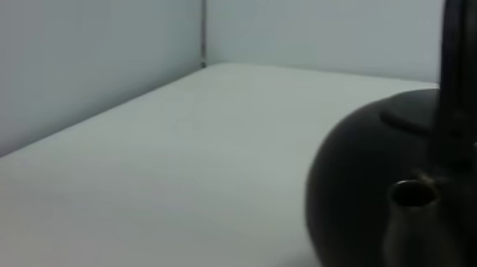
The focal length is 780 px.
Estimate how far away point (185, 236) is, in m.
0.422
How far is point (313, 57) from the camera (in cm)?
78.0
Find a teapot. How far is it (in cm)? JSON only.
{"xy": [433, 203], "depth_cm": 24.7}
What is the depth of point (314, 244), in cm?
34.3
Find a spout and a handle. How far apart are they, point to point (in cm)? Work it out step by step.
Spout: at (423, 253), depth: about 27.0 cm
Handle: at (471, 80), depth: about 29.2 cm
Difference in the image plane: about 6.5 cm
Depth difference = 29.2 - 27.0 = 2.2 cm
Distance = sqrt(difference in the image plane^2 + depth difference^2) = sqrt(6.5^2 + 2.2^2) = 6.9 cm
